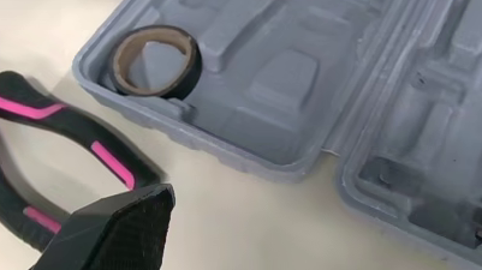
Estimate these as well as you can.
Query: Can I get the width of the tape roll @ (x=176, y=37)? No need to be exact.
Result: Probably around 4 cm.
